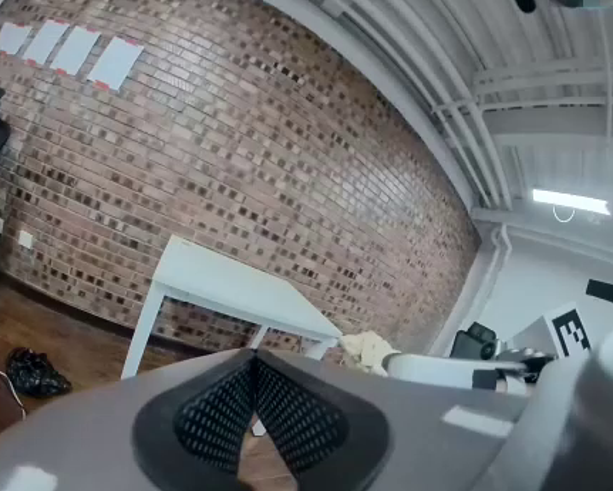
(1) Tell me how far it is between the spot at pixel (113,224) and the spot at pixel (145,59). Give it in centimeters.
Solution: around 94.9 cm
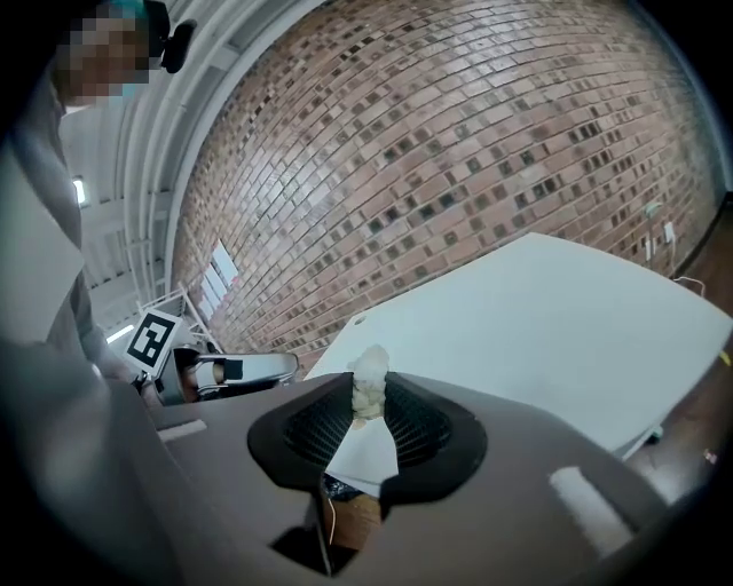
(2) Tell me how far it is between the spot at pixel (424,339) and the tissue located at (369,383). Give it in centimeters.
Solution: around 29.1 cm
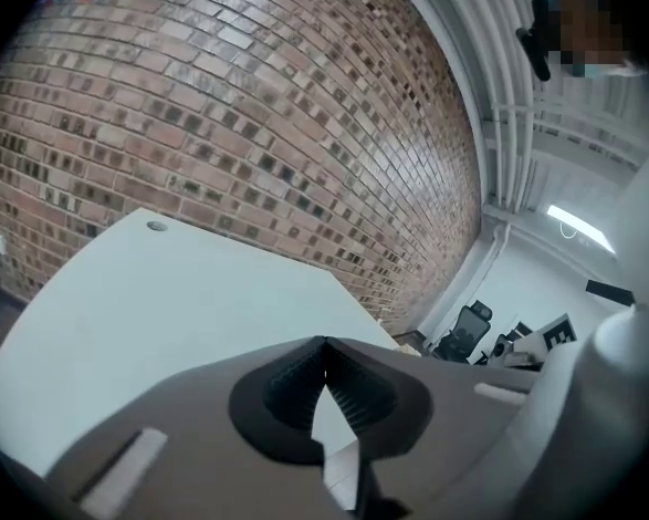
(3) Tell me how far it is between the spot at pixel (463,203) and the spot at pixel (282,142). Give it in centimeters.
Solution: around 192.8 cm
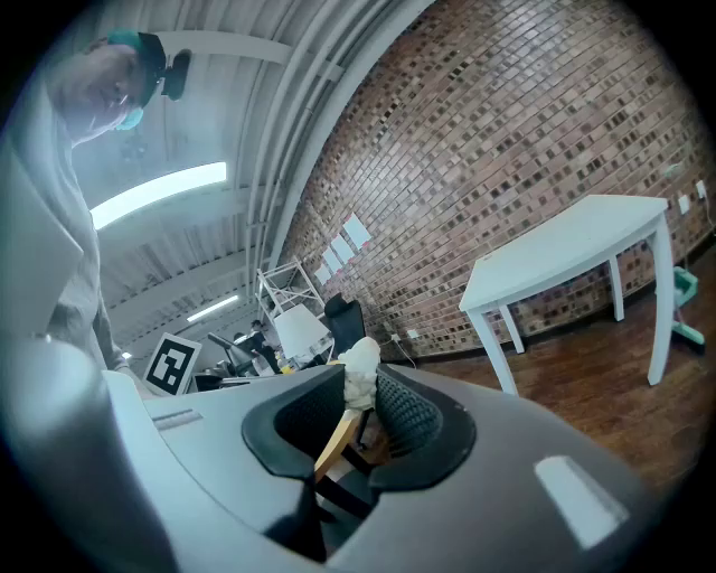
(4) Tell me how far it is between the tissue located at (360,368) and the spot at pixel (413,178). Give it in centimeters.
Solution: around 127.1 cm
